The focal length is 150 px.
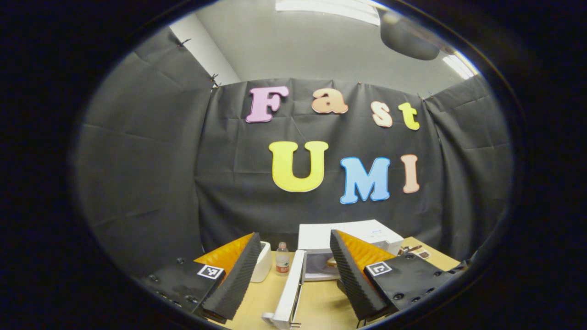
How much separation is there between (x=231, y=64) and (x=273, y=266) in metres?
2.87

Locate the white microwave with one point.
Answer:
(353, 232)

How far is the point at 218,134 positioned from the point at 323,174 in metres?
0.72

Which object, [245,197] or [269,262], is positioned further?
[245,197]

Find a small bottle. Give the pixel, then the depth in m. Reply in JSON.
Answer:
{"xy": [282, 258], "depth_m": 0.523}

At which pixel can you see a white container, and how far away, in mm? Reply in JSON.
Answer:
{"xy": [264, 261], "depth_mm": 504}

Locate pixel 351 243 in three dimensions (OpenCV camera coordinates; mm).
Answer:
(53, 78, 112)

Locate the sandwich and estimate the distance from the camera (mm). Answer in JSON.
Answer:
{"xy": [331, 262], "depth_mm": 577}

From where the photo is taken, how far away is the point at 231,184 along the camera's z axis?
798 mm

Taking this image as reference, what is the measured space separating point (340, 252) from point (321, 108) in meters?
0.99

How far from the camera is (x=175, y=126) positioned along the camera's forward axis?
60.0cm

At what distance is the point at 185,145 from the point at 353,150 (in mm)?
1034

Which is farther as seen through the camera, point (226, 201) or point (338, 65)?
point (338, 65)

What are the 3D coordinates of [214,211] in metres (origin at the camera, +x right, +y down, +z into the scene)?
(-0.488, 0.301, 0.781)

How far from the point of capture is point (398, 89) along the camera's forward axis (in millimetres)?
1604

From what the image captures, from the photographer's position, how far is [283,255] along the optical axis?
1.736ft

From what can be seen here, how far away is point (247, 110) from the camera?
903 millimetres

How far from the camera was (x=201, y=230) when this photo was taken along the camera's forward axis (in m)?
0.76

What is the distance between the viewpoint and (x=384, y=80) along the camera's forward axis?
5.176ft

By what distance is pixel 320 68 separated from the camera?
172.6 cm

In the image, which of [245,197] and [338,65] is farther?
[338,65]
